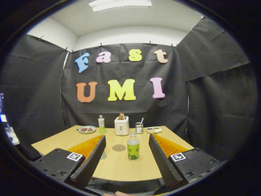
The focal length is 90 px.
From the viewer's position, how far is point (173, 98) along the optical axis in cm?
103.1

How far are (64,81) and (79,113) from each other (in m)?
0.61

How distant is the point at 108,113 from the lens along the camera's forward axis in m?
1.02

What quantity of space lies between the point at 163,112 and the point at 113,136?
68.4 cm

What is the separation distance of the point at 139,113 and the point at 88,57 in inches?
47.67

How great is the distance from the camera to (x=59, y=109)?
3.147 ft

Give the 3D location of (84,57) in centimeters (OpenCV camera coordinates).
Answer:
(-74.0, -75.2, 112.0)

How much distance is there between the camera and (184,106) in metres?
0.99

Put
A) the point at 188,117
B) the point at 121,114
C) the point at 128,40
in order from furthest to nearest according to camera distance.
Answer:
1. the point at 128,40
2. the point at 188,117
3. the point at 121,114

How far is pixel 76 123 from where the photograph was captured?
101.1 cm

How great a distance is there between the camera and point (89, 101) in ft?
3.42

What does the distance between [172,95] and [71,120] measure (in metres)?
1.43

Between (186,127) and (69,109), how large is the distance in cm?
165.4

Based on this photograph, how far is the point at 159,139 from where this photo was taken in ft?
0.40

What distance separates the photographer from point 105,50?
1.13 m

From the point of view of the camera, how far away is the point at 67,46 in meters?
1.06

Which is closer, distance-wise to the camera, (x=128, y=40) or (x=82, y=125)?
(x=82, y=125)

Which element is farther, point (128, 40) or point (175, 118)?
point (128, 40)

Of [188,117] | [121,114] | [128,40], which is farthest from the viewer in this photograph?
[128,40]

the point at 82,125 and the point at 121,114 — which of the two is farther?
the point at 82,125

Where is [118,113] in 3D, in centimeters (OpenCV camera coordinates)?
(-14.7, 20.5, 102.3)

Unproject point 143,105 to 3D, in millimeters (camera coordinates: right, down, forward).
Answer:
(150, 98, 1032)

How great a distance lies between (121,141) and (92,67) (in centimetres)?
112.4
